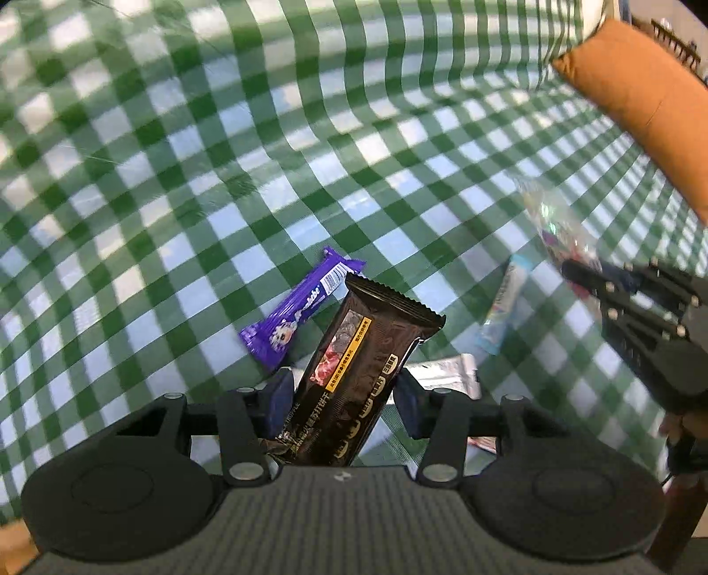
1. Straight-line distance, the dark brown foil-wrapped chocolate bar at column 367, row 376 to the worktop at column 177, row 177?
1: 29.2 centimeters 2: 43.5 centimeters
1
2. How far off is the silver-wrapped bar at column 447, row 376 from the pale blue slim packet at column 505, row 305?
1: 9.3 centimeters 2: 2.8 centimeters 3: 1.5 centimeters 4: 5.1 centimeters
1
3. please estimate depth for the purple-wrapped bar at column 301, row 310
1: 6.7 centimeters 2: 25.4 centimeters 3: 13.0 centimeters
2
